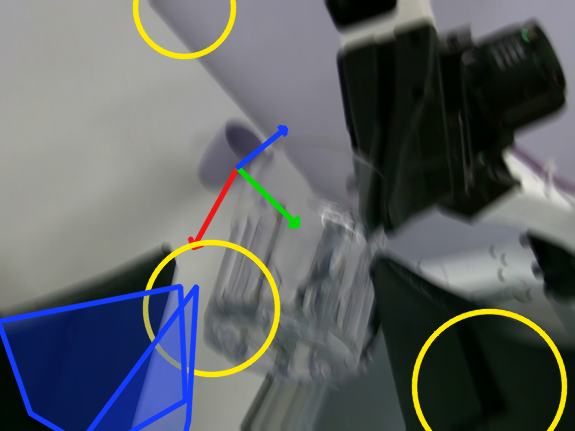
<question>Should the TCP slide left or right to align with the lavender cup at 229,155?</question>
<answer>Hmm, left.</answer>
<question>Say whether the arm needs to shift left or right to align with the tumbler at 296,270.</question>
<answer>Right!</answer>
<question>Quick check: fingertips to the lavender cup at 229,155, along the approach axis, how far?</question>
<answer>I'd say 32.4 centimetres.</answer>
